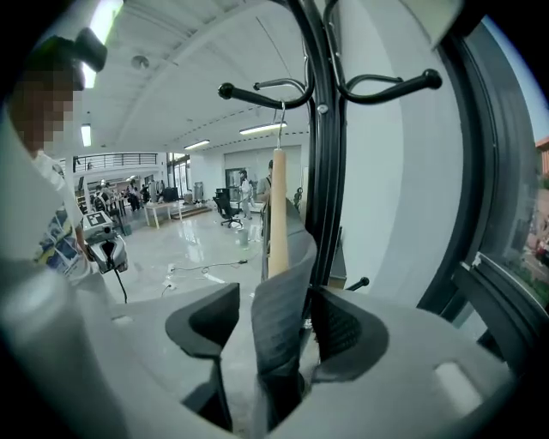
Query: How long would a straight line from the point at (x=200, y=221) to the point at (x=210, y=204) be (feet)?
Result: ~5.0 feet
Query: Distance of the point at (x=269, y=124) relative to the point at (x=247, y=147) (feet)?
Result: ~6.4 feet
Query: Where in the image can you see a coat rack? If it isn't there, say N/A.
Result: (x=322, y=129)
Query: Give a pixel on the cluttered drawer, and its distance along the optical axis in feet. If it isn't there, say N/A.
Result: N/A
